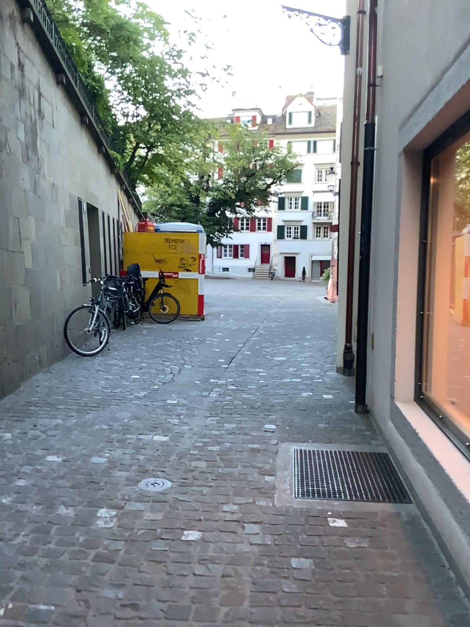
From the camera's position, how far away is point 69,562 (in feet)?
8.58

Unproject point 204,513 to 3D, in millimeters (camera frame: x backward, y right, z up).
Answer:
(-3154, -160, -1035)

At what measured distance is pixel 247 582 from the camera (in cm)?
249

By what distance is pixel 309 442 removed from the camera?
14.5ft

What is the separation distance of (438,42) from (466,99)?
0.52 metres

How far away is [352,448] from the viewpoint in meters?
4.32

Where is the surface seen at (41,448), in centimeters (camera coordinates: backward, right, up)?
(-408, -130, -90)

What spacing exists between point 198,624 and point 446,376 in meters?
1.87

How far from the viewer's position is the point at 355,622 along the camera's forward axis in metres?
2.21

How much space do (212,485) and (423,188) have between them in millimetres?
2331

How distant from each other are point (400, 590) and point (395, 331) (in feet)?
6.78

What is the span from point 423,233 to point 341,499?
1.82 metres

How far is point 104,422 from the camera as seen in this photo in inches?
189

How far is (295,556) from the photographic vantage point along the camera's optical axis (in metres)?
2.71

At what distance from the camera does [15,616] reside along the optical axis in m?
2.21

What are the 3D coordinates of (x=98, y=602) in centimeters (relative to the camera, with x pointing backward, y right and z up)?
(-233, -52, -110)

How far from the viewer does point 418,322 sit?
4135mm
